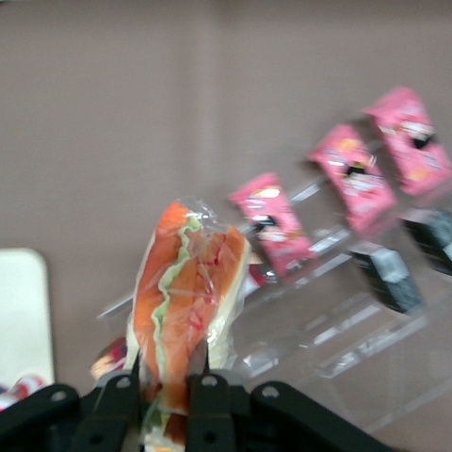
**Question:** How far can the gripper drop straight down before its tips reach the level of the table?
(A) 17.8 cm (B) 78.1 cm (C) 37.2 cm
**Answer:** C

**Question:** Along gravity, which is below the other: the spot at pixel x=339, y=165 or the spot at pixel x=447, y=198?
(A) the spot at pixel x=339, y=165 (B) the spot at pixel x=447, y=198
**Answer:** B

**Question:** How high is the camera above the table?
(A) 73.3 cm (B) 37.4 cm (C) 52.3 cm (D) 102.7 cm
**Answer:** C

